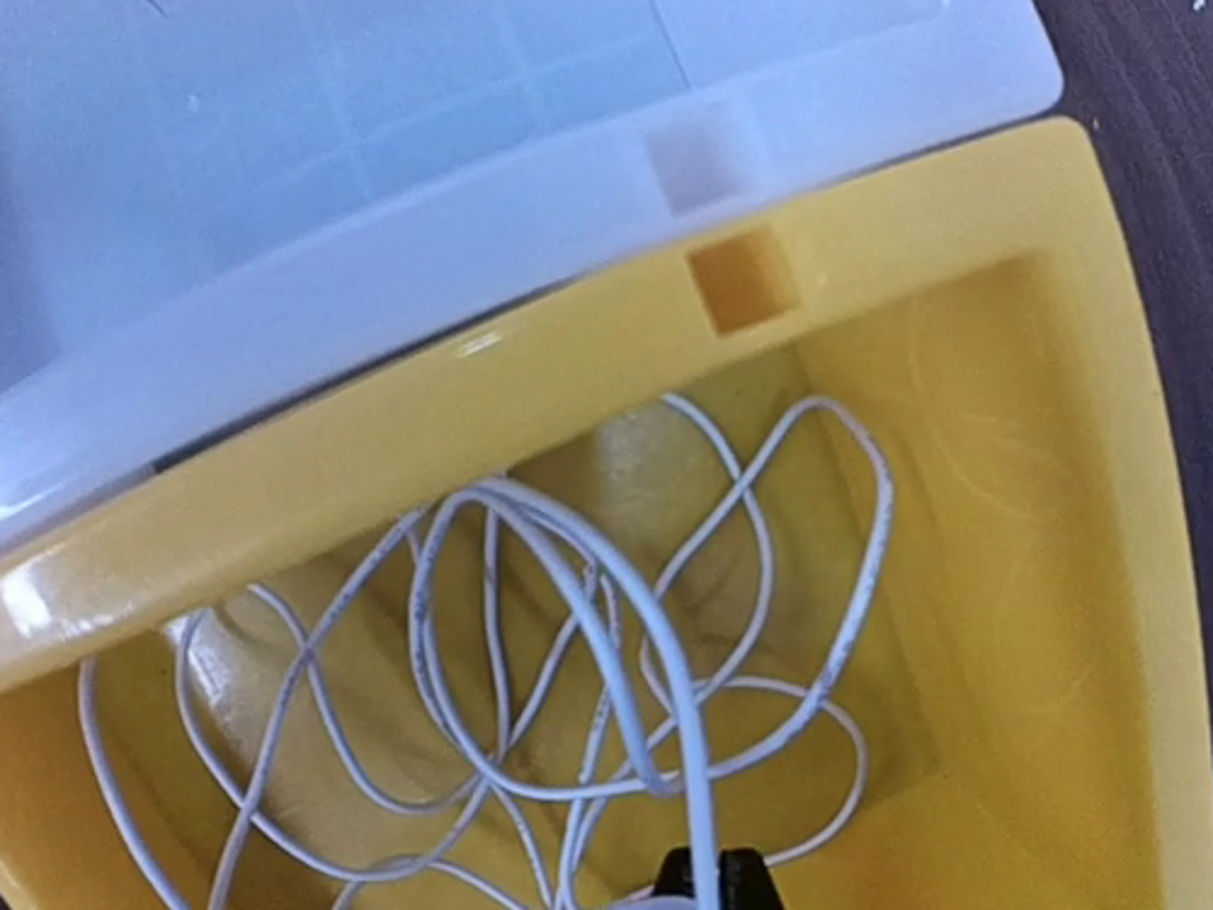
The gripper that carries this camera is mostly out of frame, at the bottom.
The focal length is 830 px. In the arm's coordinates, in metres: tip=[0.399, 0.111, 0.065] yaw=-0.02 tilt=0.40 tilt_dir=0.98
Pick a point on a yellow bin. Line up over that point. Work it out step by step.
Yellow bin: at (1124, 600)
Spot straight below the gripper: (651, 741)
Gap right in the picture ≈ 0.036 m
Gap up in the picture ≈ 0.041 m
Picture right, in the arm's axes = (cos(yaw), sin(yaw)) = (cos(-0.02), sin(-0.02)) = (1.000, -0.020)
Picture up, in the arm's axes = (-sin(yaw), cos(yaw)) = (0.020, 1.000)
Move = gap right · picture right + gap up · picture up = 0.036 · (1.000, -0.020) + 0.041 · (0.020, 1.000) = (0.037, 0.040) m
Goal = tip + move = (0.399, 0.111) + (0.037, 0.040) = (0.436, 0.151) m
Length of the move = √(0.037² + 0.040²) = 0.054 m
Lined up already (within 0.02 m)? 0.054 ≥ 0.02, so no
